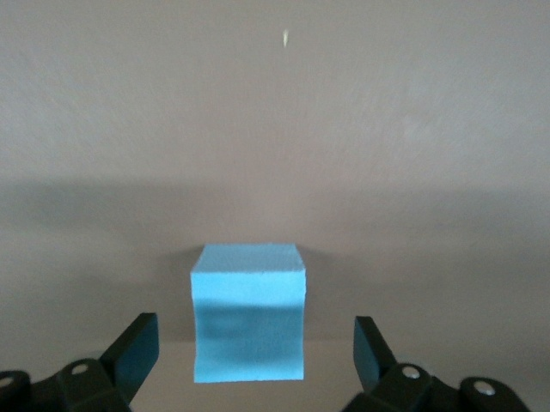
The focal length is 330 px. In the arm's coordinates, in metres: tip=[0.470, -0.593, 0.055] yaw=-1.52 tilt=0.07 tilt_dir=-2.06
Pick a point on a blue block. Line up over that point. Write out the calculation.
Blue block: at (247, 323)
Going straight down, the gripper lands at: (256, 335)
Offset right in the image ≈ -0.005 m
Offset up in the image ≈ 0.007 m
Image right, in the arm's axes = (cos(yaw), sin(yaw)) = (cos(-1.52), sin(-1.52)) = (0.051, -0.999)
Image up, in the arm's axes = (-sin(yaw), cos(yaw)) = (0.999, 0.051)
Move = offset right × image right + offset up × image up = -0.005 × (0.051, -0.999) + 0.007 × (0.999, 0.051) = (0.007, 0.005) m
New position = tip + move = (0.470, -0.593) + (0.007, 0.005) = (0.477, -0.588) m
Distance to move = √(0.007² + 0.005²) = 0.009 m
Lined up before the move (within 0.02 m)? 0.009 < 0.02, so yes
